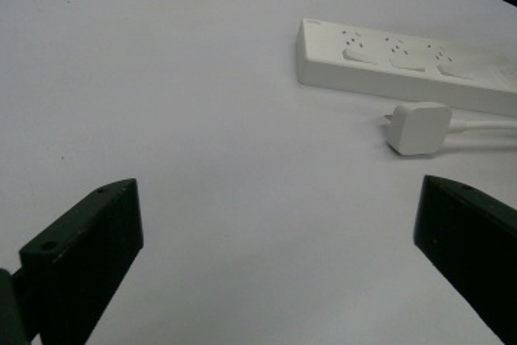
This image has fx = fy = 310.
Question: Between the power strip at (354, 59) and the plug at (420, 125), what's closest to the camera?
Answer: Pretty sure it's the plug.

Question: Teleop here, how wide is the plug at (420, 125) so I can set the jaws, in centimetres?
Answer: Somewhere near 4.1 cm.

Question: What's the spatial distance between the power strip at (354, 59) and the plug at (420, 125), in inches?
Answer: The distance is about 3.5 in.

